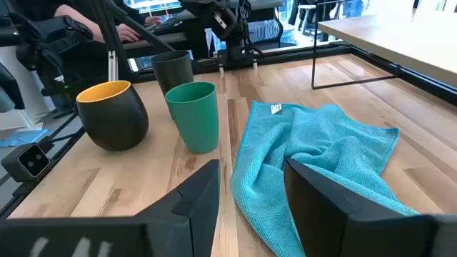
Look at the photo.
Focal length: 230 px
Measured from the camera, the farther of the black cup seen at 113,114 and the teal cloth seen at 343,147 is the black cup.
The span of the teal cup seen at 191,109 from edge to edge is 6.8 centimeters.
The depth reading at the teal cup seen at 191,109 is 33.2 centimeters.
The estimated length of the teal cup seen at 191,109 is 11.8 centimeters.
